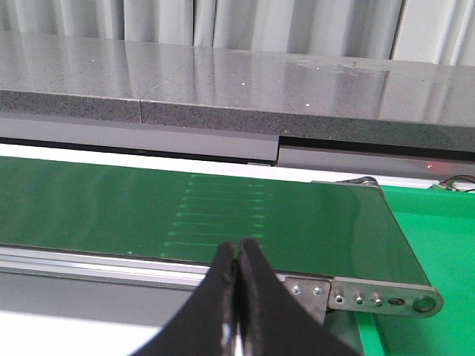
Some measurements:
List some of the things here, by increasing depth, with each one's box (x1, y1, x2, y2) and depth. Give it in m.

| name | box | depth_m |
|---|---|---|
| green metal panel | [0, 157, 428, 285] | 0.330 |
| black cable | [438, 175, 475, 192] | 0.558 |

